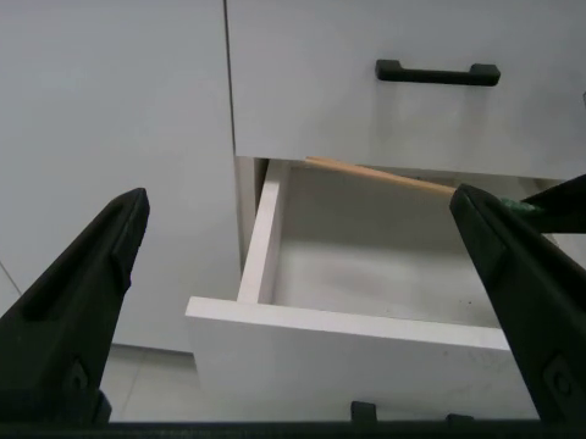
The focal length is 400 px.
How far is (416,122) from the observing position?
0.392 meters

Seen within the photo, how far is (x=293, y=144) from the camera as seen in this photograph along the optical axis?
0.414 meters

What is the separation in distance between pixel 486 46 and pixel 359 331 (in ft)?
0.858

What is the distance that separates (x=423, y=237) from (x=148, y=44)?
434 mm

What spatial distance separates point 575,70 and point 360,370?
0.313m

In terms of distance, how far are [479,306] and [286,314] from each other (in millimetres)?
325

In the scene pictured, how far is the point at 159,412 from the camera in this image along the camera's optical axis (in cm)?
70.7

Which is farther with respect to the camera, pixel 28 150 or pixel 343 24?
pixel 28 150

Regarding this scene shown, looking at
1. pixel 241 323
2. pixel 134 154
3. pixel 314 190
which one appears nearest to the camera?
pixel 241 323

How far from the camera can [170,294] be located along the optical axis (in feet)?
1.895

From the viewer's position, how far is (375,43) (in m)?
0.348

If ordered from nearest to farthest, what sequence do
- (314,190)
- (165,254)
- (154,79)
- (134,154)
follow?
(154,79)
(134,154)
(165,254)
(314,190)

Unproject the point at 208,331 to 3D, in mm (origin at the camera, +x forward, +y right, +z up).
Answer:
(291, -63, -83)

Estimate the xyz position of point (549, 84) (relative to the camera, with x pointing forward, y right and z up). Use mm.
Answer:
(364, 227, 119)

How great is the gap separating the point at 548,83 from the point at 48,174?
52.9cm

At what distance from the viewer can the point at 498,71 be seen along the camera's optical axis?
0.346 meters

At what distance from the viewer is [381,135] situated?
1.321 feet

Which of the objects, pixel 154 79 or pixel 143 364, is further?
pixel 143 364

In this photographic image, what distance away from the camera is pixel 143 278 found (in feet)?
1.844

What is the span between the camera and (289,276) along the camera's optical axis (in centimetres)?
52.7

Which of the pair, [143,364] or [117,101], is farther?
[143,364]

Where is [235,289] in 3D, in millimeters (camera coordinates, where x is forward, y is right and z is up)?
(558, -81, -100)

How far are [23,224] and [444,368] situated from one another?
0.531 m
